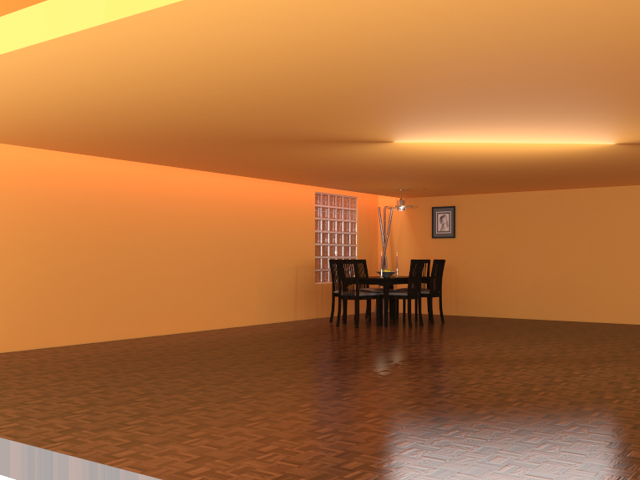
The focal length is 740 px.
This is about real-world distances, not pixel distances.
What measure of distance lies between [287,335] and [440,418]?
4169 millimetres

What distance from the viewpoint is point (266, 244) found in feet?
30.0

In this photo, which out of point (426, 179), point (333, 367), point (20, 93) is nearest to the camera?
point (20, 93)

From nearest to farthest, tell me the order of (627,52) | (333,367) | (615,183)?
(627,52)
(333,367)
(615,183)

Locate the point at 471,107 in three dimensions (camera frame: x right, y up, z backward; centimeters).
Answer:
(91, 80, -451)

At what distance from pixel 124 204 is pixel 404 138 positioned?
3.11 metres

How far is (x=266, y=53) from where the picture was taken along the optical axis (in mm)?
3301

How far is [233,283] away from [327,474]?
6.01 m

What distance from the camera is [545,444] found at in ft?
10.5

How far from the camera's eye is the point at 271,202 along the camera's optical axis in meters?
9.26

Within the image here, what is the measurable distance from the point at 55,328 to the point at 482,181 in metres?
5.04

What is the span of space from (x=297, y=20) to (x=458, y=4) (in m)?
0.60

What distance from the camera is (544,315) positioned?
9.91 metres

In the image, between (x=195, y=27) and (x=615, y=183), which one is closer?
(x=195, y=27)

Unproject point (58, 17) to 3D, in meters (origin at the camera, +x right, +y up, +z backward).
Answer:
(-1.07, 0.92, -3.04)

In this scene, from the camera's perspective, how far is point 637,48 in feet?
10.8

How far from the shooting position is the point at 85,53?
3.28 metres

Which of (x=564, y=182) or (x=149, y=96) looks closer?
(x=149, y=96)

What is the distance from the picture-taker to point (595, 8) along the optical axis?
9.08ft

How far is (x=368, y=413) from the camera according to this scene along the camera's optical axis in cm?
383

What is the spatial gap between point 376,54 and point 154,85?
1.25 metres

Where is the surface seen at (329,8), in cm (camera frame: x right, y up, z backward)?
(3, 84, -273)

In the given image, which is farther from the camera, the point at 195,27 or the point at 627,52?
the point at 627,52
